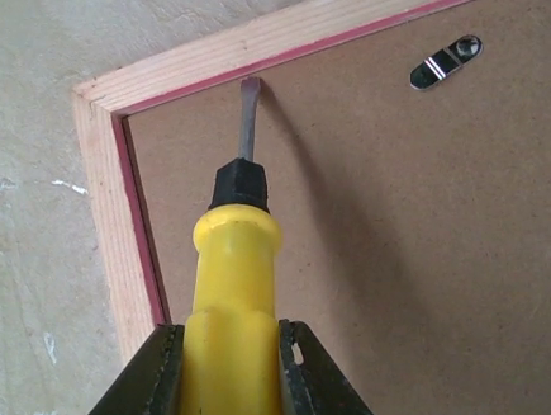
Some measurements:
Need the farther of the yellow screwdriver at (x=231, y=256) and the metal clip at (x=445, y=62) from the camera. metal clip
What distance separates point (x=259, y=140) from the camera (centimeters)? 16.2
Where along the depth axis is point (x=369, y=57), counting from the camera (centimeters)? 15.7
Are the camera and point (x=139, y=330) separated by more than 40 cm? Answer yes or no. No.
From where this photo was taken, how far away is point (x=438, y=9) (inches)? 6.1
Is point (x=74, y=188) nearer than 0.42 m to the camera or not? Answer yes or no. Yes.
